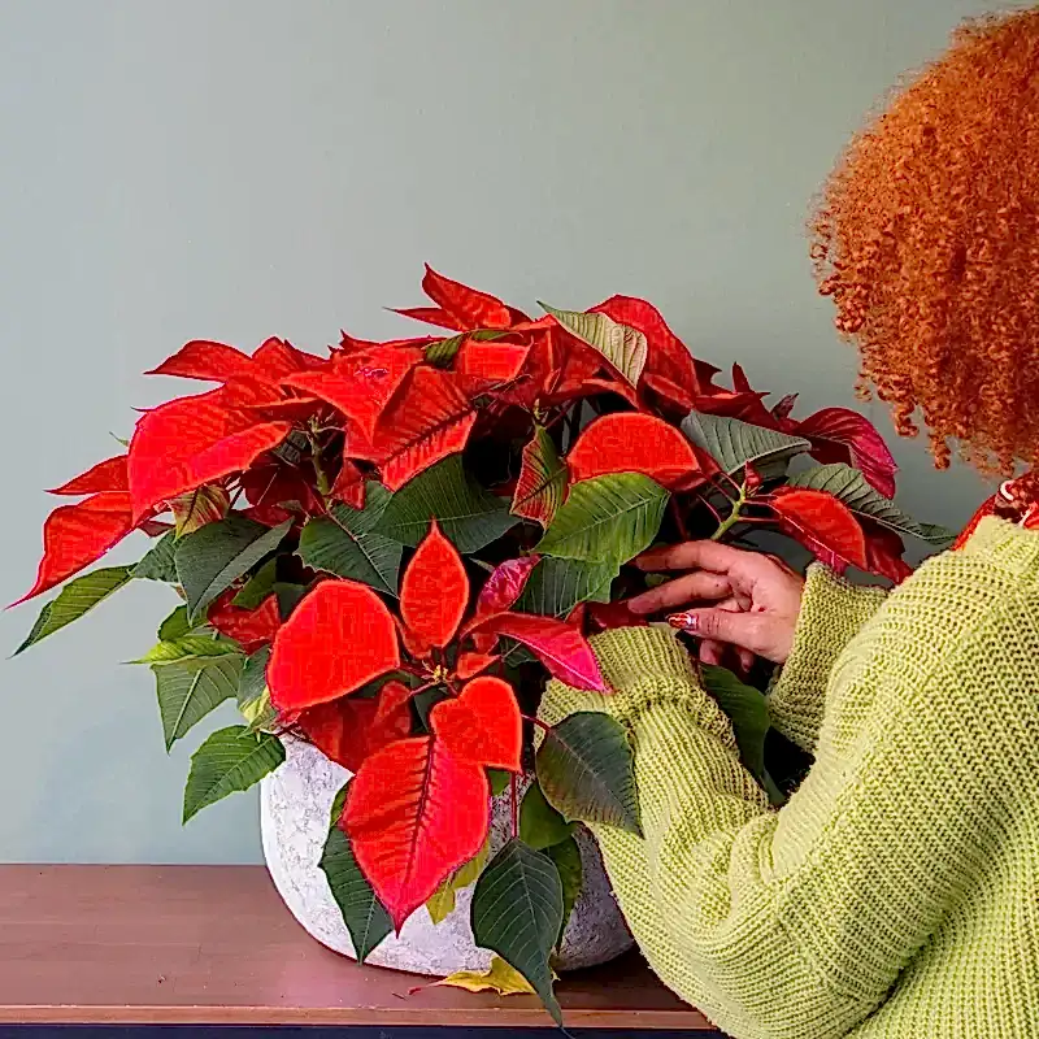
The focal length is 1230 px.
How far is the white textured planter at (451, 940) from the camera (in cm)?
84.1
